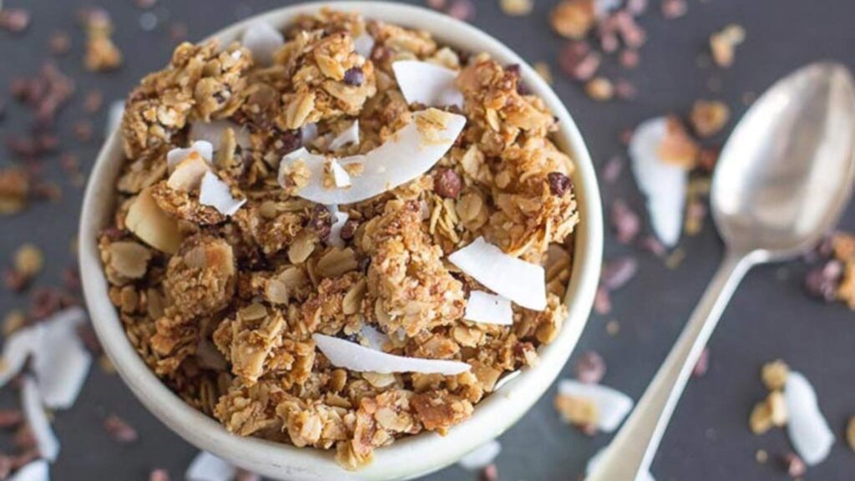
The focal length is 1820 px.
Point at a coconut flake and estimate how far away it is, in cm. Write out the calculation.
Pixel: (383, 160)
Endpoints: (282, 185), (465, 123)
Span in the image = √((465 − 282)² + (185 − 123)²) = 193 px
True span ≈ 4.2 cm
Depth = focal length × true span / span in the image = 1820 × 4.2 / 193 = 39.6 cm
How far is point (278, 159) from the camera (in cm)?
40.7
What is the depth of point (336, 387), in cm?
39.4
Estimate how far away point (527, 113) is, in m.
0.404
